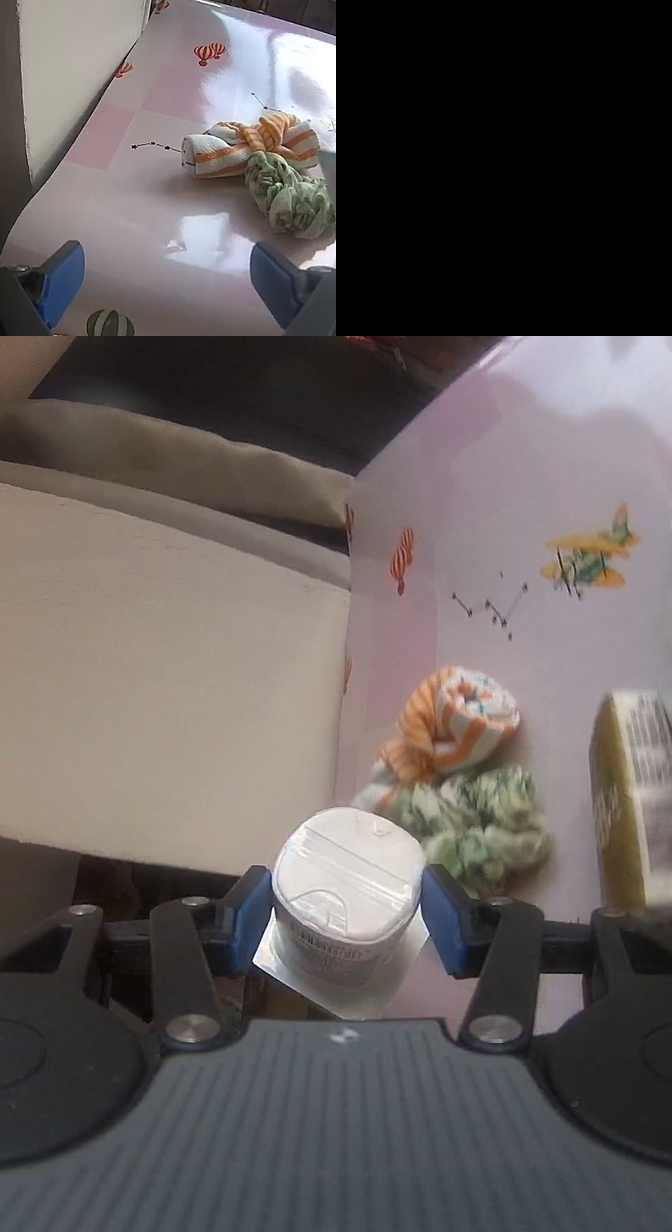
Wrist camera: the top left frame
If I'm looking through this camera, how far away is the table at (218, 76)? Round it.
About 19 in.
How much is the distance from the spot at pixel (161, 326) to the table at (218, 76)? Round it.
About 13 in.
Is the spot at pixel (254, 57) at less than 10 in from the camera?
No.
Which object lies further away from the lens, the spot at pixel (161, 326) or the spot at pixel (174, 210)?
The spot at pixel (174, 210).
So how far is the spot at pixel (174, 210) from the spot at pixel (22, 53)? Round it.
About 7 in.
What is the depth value of the spot at pixel (85, 79)? Round it.
About 15 in.
What distance separates the spot at pixel (22, 53) from the camera? Round it.
About 10 in.
